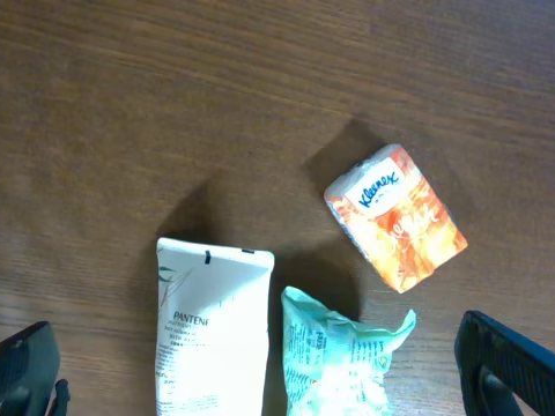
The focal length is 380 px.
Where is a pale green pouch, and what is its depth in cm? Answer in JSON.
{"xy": [338, 350], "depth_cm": 20.4}
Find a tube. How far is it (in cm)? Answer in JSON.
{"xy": [213, 276], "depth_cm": 20.5}
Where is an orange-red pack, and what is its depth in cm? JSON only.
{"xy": [390, 212], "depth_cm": 21.6}
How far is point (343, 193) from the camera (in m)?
0.219
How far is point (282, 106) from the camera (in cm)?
22.9
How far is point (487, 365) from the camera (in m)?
0.075
